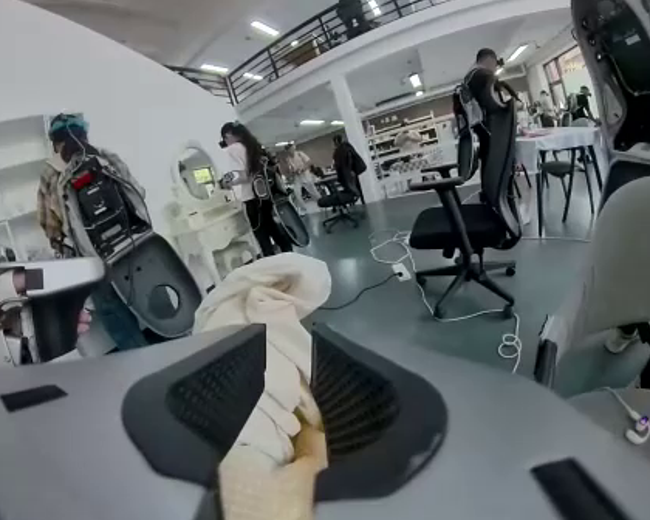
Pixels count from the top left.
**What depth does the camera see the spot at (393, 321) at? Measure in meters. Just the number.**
1.334

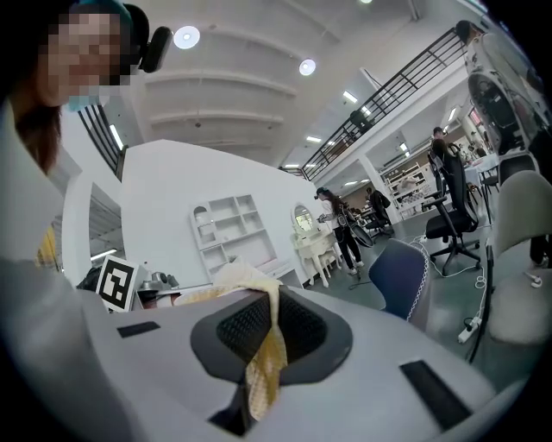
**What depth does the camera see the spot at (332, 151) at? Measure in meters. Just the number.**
4.369

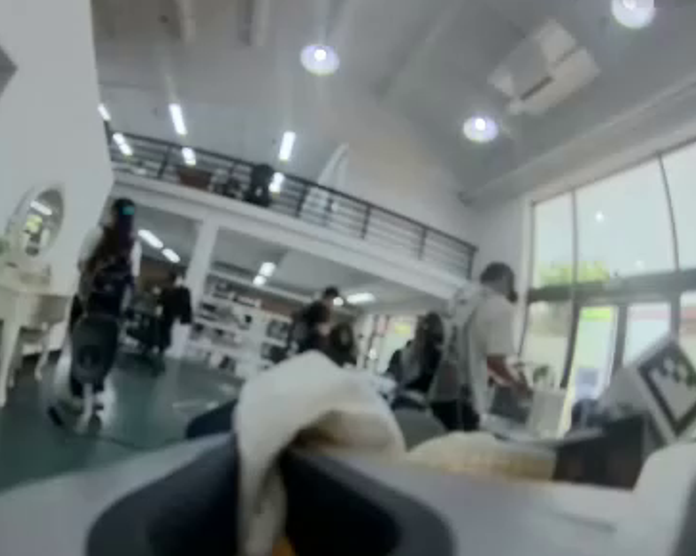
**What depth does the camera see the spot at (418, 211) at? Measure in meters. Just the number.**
5.946

